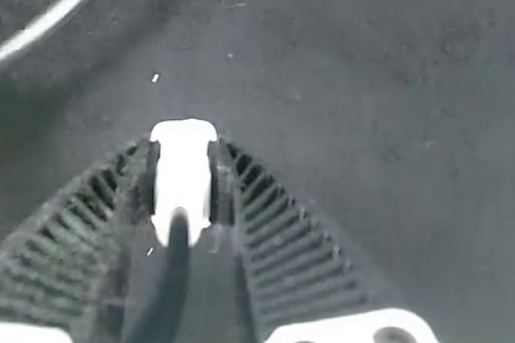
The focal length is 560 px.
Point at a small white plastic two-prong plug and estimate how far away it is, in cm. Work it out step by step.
Location: (183, 182)
Edge pixels: (154, 182), (214, 182)
Apparent size = 214 - 154 = 60 px
Actual size ≈ 1.3 cm
Distance from the camera = focal length × actual size / apparent size = 560 × 1.3 / 60 = 12.1 cm
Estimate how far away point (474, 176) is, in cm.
18.7
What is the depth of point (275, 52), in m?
0.177
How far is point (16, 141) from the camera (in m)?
0.172
